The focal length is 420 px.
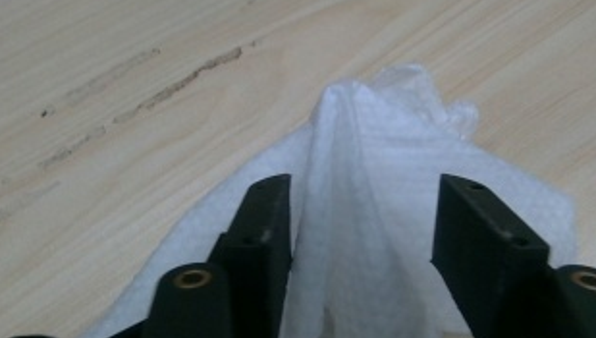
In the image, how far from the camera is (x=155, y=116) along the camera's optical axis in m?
0.176

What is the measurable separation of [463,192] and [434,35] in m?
0.111

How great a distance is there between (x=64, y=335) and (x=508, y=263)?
0.140 metres

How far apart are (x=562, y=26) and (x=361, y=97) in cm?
11.1

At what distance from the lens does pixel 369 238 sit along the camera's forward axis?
0.351 ft

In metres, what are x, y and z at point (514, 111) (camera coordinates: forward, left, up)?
(0.155, -0.083, 0.022)

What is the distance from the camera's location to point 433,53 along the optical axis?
0.562 ft

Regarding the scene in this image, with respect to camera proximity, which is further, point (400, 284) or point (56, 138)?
point (56, 138)

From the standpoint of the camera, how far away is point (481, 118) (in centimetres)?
15.5

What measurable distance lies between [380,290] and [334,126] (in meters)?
0.050

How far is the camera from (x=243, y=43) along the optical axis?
0.187 metres

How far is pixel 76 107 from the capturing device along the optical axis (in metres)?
0.184

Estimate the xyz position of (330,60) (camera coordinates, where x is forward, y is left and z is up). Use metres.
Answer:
(0.177, -0.014, 0.045)

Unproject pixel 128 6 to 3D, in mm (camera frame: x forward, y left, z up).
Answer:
(206, 80, 77)

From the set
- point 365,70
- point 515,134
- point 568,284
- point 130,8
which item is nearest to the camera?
point 568,284

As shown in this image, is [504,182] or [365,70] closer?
[504,182]

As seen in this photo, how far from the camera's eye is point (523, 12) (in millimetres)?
175

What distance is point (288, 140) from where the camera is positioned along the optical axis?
0.141 m

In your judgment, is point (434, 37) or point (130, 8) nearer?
point (434, 37)

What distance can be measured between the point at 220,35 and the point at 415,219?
0.123 m

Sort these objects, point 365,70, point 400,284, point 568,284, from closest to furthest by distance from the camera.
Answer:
point 568,284, point 400,284, point 365,70

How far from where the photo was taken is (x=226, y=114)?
172 mm
